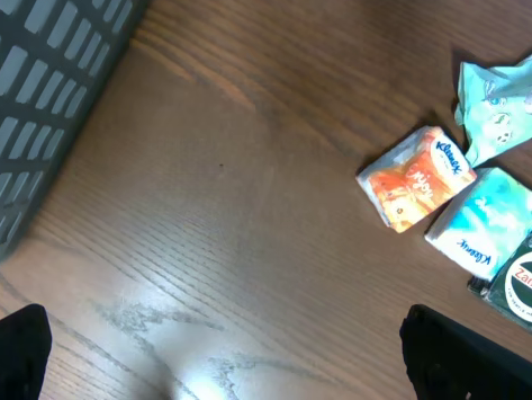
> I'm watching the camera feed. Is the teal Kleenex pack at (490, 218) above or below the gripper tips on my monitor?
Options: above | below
above
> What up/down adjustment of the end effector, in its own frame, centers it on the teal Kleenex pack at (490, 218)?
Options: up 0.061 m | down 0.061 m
down 0.061 m
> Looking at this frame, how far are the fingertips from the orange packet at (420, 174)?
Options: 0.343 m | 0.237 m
0.237 m
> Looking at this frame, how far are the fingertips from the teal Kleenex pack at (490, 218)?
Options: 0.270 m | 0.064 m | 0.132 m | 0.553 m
0.270 m
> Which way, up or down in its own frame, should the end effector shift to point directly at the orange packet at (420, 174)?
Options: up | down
down
